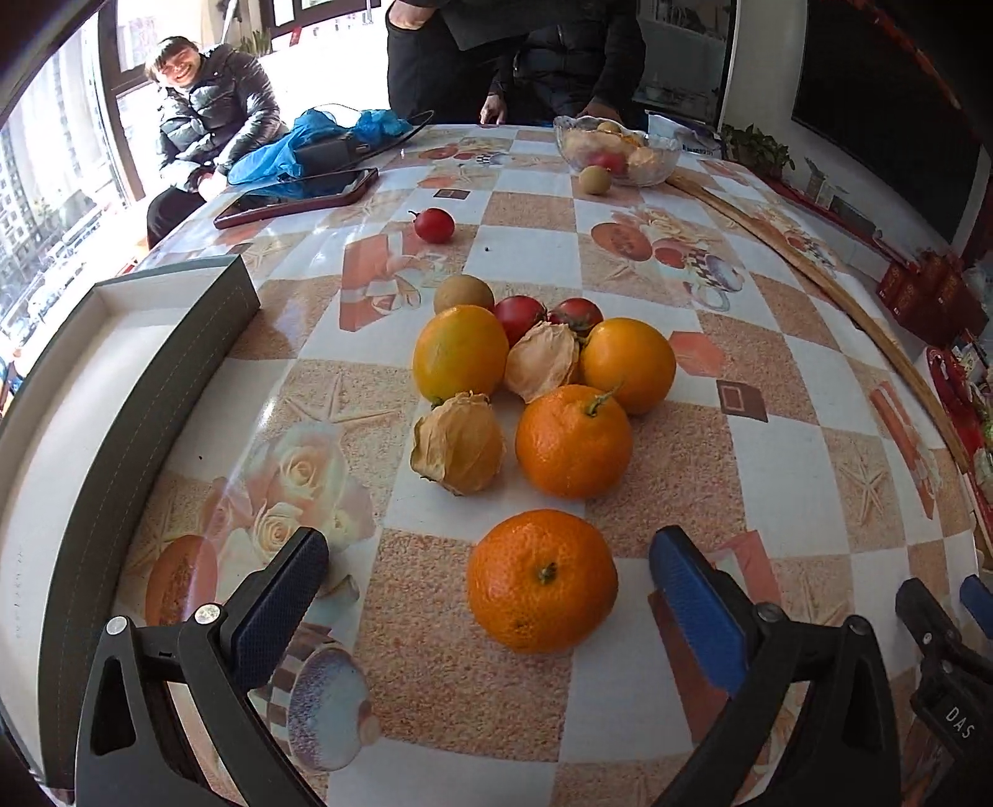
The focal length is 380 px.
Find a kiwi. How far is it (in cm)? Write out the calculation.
Location: (463, 290)
Opposite edges: (434, 294), (491, 291)
Apparent size = sqrt((491 - 434)^2 + (294 - 291)^2) = 57 px
Actual size: about 2.4 cm
Distance = focal length * actual size / apparent size = 380 * 2.4 / 57 = 16.0 cm
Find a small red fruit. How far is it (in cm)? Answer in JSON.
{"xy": [432, 225], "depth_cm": 19.8}
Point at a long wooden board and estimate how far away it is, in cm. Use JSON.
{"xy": [770, 236], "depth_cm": 23.4}
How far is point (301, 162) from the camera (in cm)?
29.4
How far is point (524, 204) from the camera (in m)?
0.24
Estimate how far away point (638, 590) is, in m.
0.10
